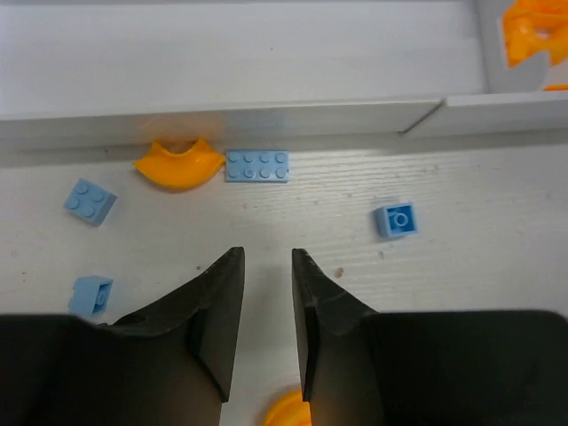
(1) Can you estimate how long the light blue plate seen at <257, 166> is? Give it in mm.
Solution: 32mm
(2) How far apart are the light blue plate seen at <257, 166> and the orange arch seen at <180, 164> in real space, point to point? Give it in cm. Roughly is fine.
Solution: 4cm
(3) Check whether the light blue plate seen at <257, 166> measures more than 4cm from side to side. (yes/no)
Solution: No
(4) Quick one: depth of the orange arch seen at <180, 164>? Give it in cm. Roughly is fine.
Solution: 17cm
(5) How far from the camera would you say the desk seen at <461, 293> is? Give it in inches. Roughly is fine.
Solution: 7in
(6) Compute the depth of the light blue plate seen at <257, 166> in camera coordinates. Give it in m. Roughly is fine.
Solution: 0.18m
